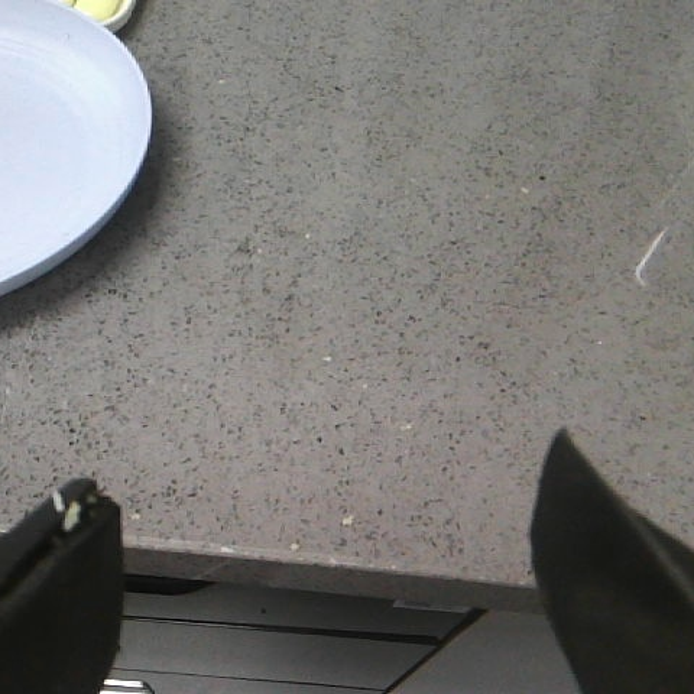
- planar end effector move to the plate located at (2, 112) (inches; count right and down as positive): -7, -2
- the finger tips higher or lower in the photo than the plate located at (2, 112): lower
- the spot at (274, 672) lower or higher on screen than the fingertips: lower
